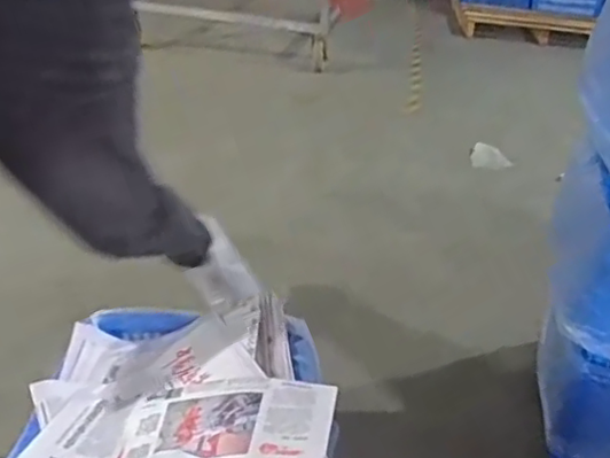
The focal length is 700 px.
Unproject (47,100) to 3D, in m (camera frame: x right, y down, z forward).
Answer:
(-0.309, -0.153, 0.955)

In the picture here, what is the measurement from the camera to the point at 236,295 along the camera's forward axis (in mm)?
1552

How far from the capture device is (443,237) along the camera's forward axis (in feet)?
6.813

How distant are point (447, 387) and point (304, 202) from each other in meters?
0.853

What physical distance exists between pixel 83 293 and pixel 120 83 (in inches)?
34.03

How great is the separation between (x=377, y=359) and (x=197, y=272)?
0.451 meters

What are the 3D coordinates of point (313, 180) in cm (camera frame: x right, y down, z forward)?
(3.5, -13.6, 211.6)

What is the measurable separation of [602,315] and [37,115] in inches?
32.13

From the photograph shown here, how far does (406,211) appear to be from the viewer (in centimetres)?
210.2

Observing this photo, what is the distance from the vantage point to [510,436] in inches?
53.22

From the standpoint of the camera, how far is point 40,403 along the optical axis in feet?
3.294

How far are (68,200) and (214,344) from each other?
0.290 metres

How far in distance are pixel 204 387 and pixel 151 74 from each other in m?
1.128

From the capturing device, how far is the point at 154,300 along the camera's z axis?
1.761 meters

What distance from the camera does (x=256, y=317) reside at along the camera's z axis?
3.439ft

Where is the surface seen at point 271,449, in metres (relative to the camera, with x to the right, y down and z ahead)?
(-0.040, 0.274, 0.862)

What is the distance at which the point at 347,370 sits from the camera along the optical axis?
1631mm

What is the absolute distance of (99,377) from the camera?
1.089m
